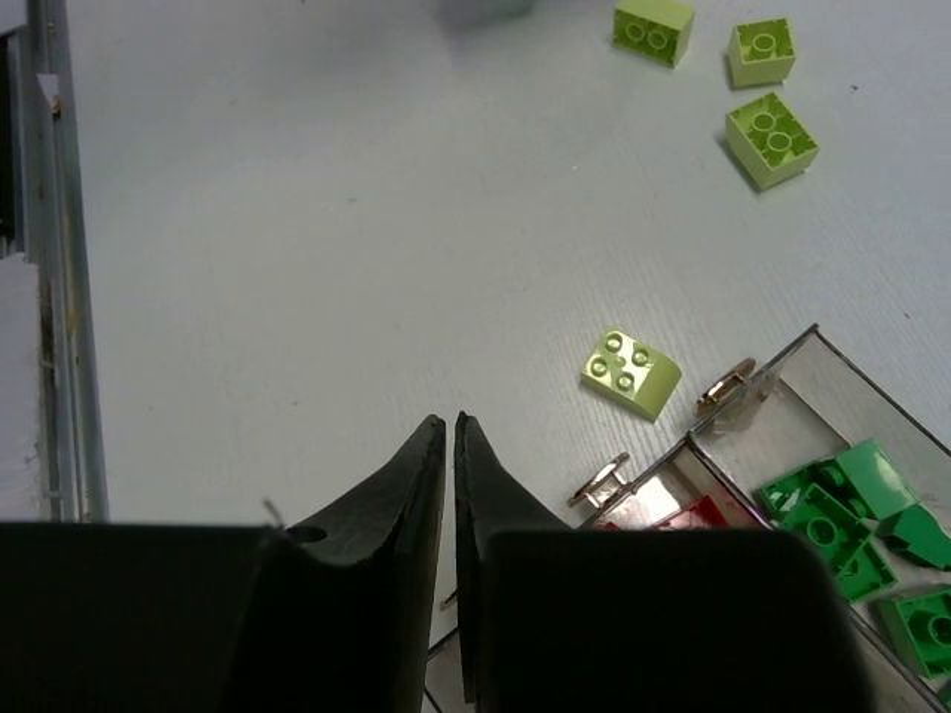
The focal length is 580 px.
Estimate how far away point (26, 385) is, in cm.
40.0
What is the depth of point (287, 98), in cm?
43.8
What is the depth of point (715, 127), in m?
0.369
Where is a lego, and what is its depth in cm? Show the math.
Position in the image: (626, 370)
Endpoints: (593, 353), (669, 393)
Size in the image = √((669 − 593)² + (393 − 353)²) = 86 px
Physical size ≈ 4.6 cm
Depth = focal length × physical size ÷ size in the image = 580 × 4.6 ÷ 86 = 31.0 cm
